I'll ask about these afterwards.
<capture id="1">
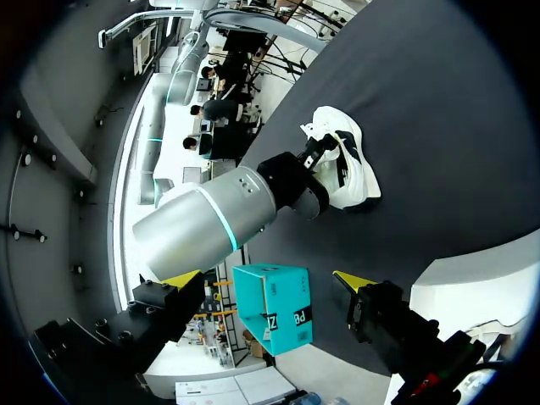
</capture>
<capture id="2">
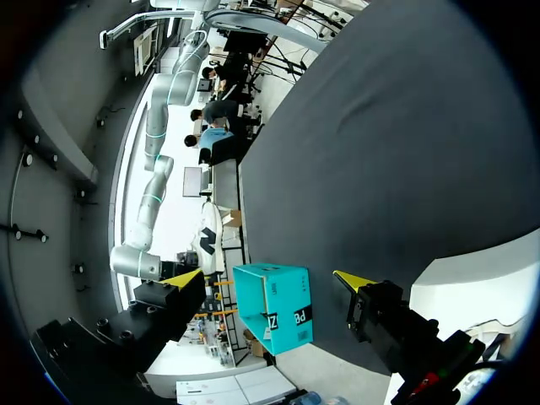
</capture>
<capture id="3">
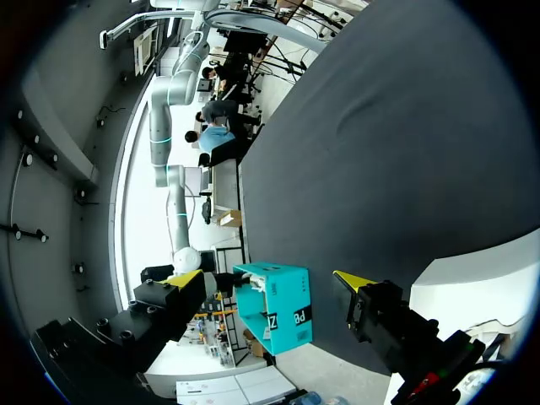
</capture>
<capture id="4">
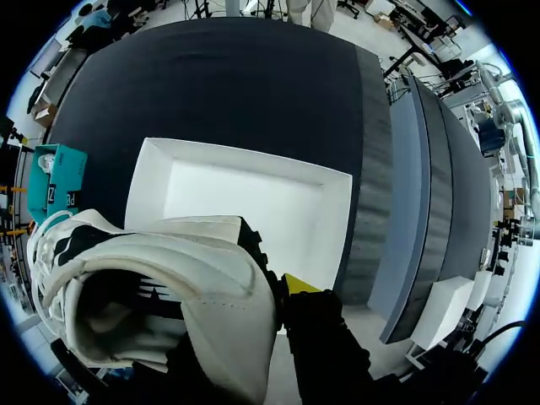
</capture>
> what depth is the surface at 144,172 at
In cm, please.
I'd estimate 27.5 centimeters.
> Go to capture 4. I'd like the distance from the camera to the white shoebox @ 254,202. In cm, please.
Roughly 40.4 centimeters from the viewpoint.
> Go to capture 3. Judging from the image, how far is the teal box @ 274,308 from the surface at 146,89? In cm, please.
I'd say 462.1 centimeters.
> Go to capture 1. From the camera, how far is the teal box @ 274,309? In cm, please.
The depth is 46.0 centimeters.
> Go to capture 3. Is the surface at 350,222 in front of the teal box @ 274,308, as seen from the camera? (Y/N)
Y.
